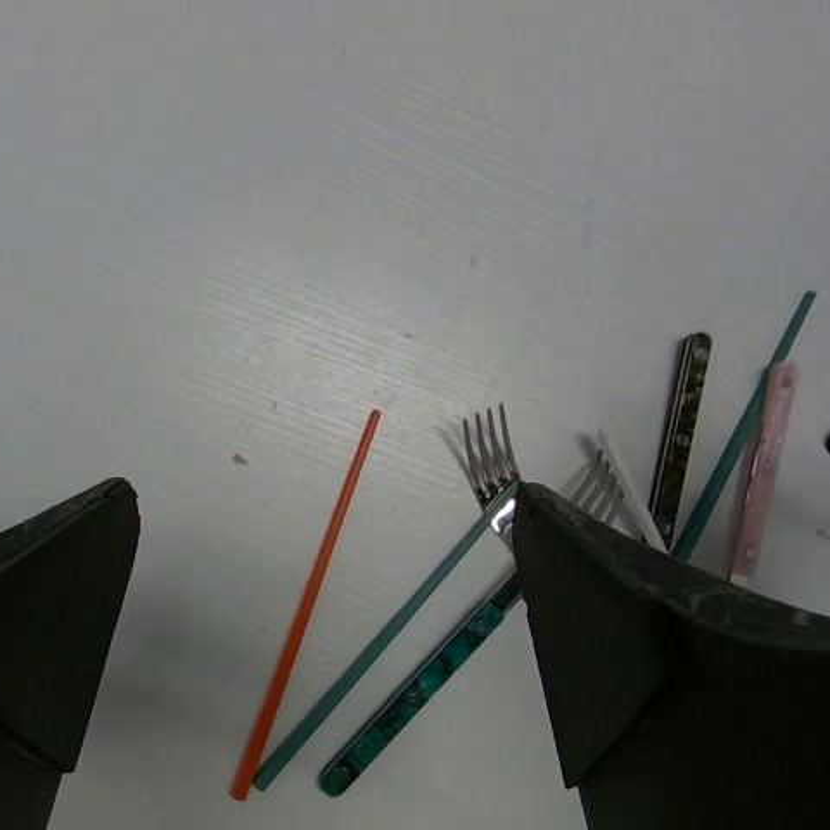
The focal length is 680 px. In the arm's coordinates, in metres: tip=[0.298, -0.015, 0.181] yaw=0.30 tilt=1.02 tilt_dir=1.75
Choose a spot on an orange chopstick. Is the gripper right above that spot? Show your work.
Orange chopstick: at (258, 742)
Going straight down, the gripper lands at: (266, 500)
Error right in the picture ≈ -0.003 m
Error up in the picture ≈ -0.110 m
Picture right, in the arm's axes = (cos(yaw), sin(yaw)) = (cos(0.30), sin(0.30)) = (0.955, 0.296)
Picture up, in the arm's axes = (-sin(yaw), cos(yaw)) = (-0.296, 0.955)
Move = error right × picture right + error up × picture up = -0.003 × (0.955, 0.296) + (-0.110) × (-0.296, 0.955) = (0.030, -0.106) m
New position = tip + move = (0.298, -0.015) + (0.030, -0.106) = (0.328, -0.121) m
Distance to move = √(0.030² + (-0.106)²) = 0.110 m
Lined up (within 0.02 m)? 0.110 ≥ 0.02, so no
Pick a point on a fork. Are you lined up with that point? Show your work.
Fork: at (491, 471)
Going straight down, the gripper lands at: (266, 500)
Error right in the picture ≈ 0.109 m
Error up in the picture ≈ 0.014 m
Picture right, in the arm's axes = (cos(yaw), sin(yaw)) = (cos(0.30), sin(0.30)) = (0.955, 0.296)
Picture up, in the arm's axes = (-sin(yaw), cos(yaw)) = (-0.296, 0.955)
Move = error right × picture right + error up × picture up = 0.109 × (0.955, 0.296) + 0.014 × (-0.296, 0.955) = (0.100, 0.046) m
New position = tip + move = (0.298, -0.015) + (0.100, 0.046) = (0.398, 0.031) m
Distance to move = √(0.100² + 0.046²) = 0.110 m
Lined up (within 0.02 m)? 0.110 ≥ 0.02, so no
